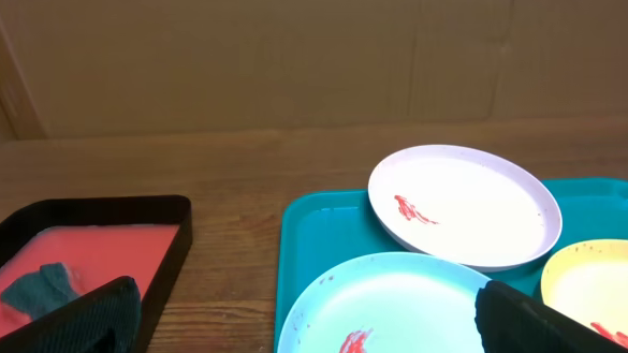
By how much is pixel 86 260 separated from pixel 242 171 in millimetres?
218

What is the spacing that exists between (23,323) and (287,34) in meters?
0.48

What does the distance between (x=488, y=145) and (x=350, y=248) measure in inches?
12.44

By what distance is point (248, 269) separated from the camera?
1.082 ft

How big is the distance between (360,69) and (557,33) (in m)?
0.32

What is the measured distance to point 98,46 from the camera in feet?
1.83

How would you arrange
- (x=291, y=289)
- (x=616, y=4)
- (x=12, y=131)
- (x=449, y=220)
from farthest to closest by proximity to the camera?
1. (x=12, y=131)
2. (x=616, y=4)
3. (x=449, y=220)
4. (x=291, y=289)

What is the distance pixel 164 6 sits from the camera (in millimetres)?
531

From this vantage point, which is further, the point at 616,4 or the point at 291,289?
the point at 616,4

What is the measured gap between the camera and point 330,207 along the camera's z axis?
15.76 inches

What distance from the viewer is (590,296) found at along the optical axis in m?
0.28

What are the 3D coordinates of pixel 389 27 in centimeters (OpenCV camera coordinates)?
(11.8, -23.5, 54.7)

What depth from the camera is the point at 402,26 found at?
1.792 feet

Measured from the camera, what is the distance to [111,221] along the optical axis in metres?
0.38

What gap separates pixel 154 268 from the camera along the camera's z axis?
1.066ft

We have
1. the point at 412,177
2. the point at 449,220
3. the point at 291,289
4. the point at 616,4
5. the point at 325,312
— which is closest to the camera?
the point at 325,312

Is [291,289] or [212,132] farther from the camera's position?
[212,132]

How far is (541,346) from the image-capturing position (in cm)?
7.1

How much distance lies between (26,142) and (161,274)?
0.54m

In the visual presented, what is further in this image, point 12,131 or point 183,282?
point 12,131

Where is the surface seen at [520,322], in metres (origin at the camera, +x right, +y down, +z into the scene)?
(0.046, 0.033, 0.078)

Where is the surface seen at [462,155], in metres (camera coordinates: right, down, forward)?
(0.179, -0.026, 0.423)

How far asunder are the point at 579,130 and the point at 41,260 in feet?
2.46
